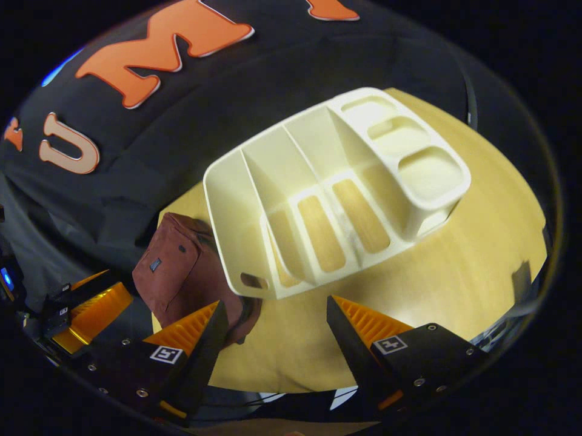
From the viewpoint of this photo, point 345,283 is 317 mm away.
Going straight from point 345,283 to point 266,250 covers 177 mm.
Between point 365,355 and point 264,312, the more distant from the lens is point 264,312.
